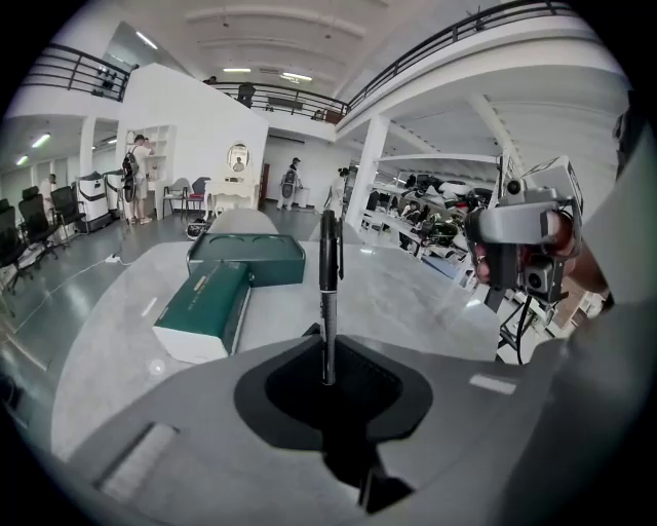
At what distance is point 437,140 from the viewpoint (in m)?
2.439

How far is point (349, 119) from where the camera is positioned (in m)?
3.050

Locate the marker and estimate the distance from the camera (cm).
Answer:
(330, 276), 10.5 cm

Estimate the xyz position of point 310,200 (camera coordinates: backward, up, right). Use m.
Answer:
(-5.523, 2.179, -0.637)

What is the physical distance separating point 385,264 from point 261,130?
3640mm

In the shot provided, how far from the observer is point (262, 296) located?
12.36 inches

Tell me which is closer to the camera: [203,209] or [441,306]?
[441,306]

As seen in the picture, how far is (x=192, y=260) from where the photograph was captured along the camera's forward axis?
242 mm

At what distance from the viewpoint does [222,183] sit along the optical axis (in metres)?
2.412

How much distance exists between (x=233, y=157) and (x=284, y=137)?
2.660m

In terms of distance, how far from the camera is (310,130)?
383.7cm

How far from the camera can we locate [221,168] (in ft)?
8.452

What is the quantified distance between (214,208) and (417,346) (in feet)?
12.025

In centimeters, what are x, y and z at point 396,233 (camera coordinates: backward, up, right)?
(-286.4, 50.3, 135.8)

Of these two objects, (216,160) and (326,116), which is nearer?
(216,160)

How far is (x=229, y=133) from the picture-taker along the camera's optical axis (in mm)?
2302

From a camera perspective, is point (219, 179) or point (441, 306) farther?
point (219, 179)

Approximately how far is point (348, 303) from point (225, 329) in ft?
0.871
